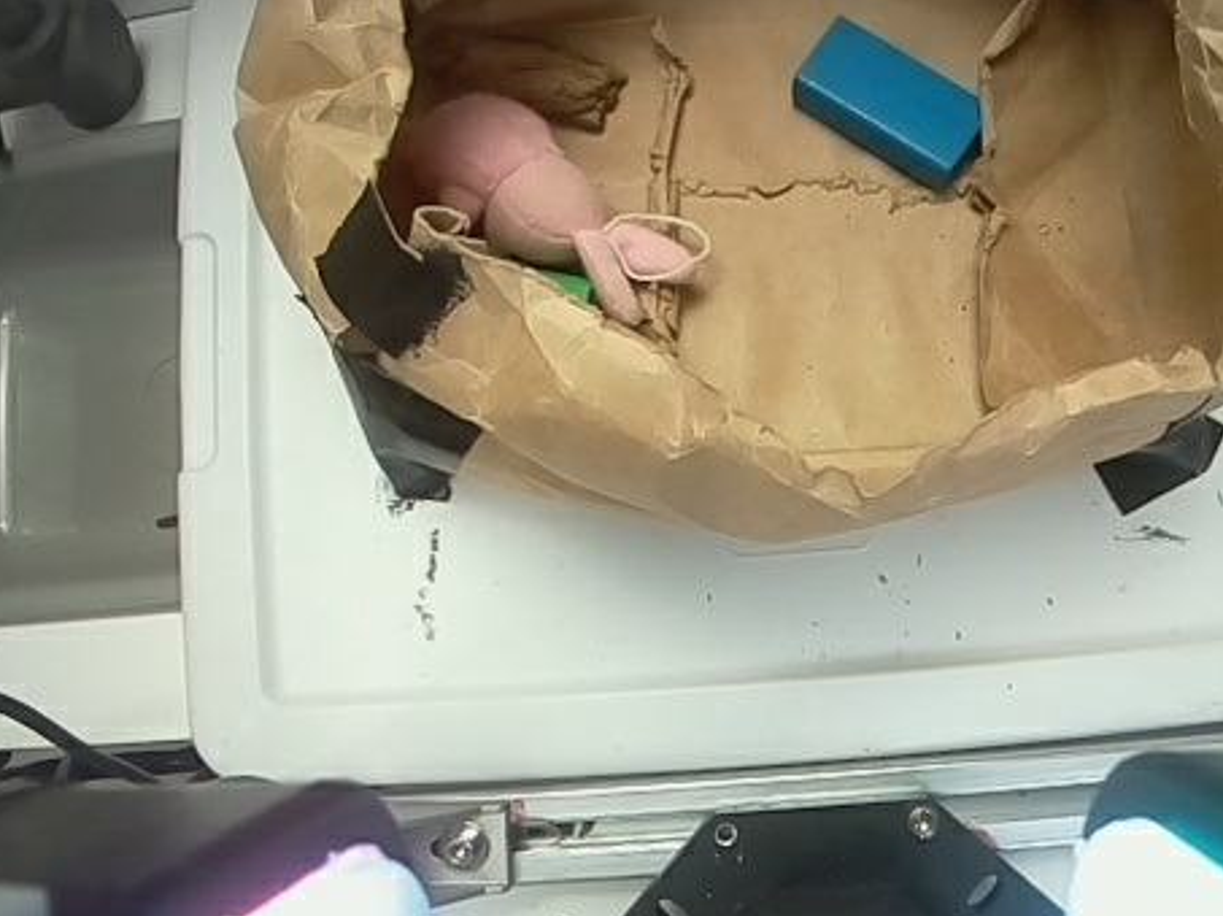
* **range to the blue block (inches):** 11.3
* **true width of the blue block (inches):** 1.3
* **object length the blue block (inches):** 2.5
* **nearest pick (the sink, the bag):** bag
